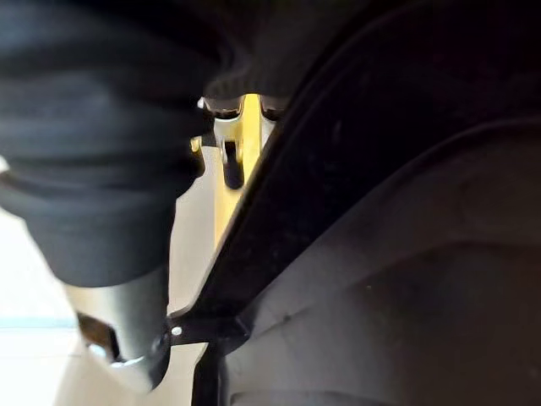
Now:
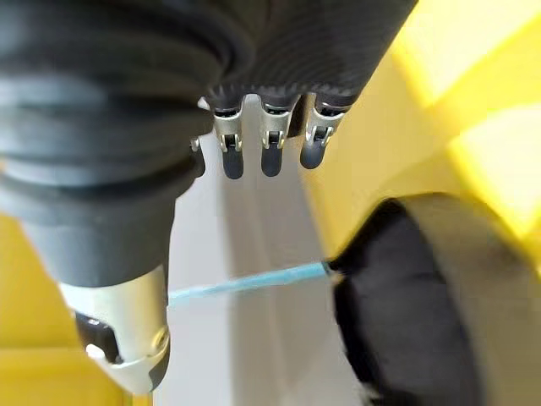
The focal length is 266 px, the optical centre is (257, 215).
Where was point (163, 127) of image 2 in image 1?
on the gripper
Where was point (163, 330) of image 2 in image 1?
on the gripper
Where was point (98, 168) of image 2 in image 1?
on the gripper
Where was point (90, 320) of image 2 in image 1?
on the gripper
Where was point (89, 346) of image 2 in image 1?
on the gripper
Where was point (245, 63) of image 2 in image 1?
on the gripper
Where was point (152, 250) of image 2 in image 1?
on the gripper
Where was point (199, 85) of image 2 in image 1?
on the gripper
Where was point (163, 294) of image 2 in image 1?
on the gripper
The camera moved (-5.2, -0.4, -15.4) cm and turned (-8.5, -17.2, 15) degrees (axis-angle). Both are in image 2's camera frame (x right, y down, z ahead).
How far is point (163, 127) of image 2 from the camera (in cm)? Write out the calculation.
Same point in image 1: it moves with the camera, so can't triangulate
Depth ≈ 5.5 cm
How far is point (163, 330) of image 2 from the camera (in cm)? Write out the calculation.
Same point in image 1: it moves with the camera, so can't triangulate
Depth ≈ 10.7 cm
